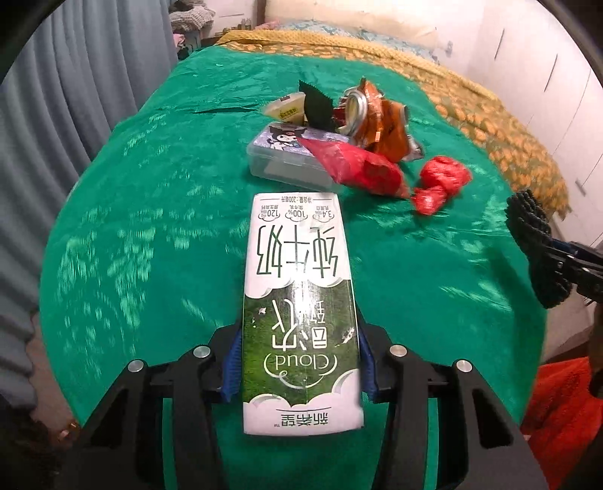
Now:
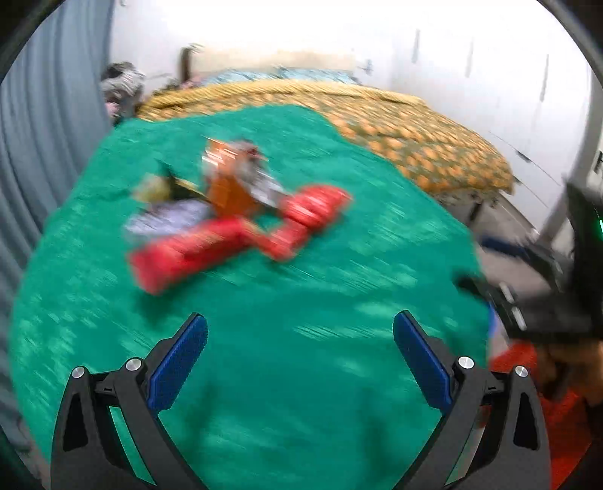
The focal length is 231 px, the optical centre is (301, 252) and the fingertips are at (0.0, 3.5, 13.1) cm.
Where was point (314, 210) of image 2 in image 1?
[452, 180]
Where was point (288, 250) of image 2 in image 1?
[433, 209]
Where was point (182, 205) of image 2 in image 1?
[318, 134]
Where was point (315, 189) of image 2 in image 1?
[449, 161]
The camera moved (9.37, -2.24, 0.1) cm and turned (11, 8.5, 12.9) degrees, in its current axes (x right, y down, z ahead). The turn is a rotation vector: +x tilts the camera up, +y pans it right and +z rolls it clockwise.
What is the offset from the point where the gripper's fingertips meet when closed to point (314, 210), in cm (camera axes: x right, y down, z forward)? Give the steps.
In image 1: (452, 180)
Lens distortion: too large to triangulate
Depth by eye ≈ 22.4 cm
Right of the camera = (x - centre x) × depth / focal length = (314 - 301) × 22.4 / 231 = 1.3 cm
Down from the camera = (y - centre y) × depth / focal length = (210 - 252) × 22.4 / 231 = -4.1 cm
Offset = (right, down, depth) - fingertips = (1.3, -4.1, 22.4) - (0.0, 3.5, 13.1) = (1.3, -7.6, 9.3) cm
If I closed now, would that point be between the fingertips? no
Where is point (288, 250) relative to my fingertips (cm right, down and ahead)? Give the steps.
In image 1: (433, 209)
Lens distortion: too large to triangulate
Depth by eye ≈ 19.8 cm
Right of the camera = (x - centre x) × depth / focal length = (288 - 301) × 19.8 / 231 = -1.1 cm
Down from the camera = (y - centre y) × depth / focal length = (250 - 252) × 19.8 / 231 = -0.2 cm
Offset = (right, down, depth) - fingertips = (-1.1, -0.2, 19.8) - (0.0, 3.5, 13.1) = (-1.1, -3.7, 6.7) cm
If I closed now, would that point be between the fingertips? no
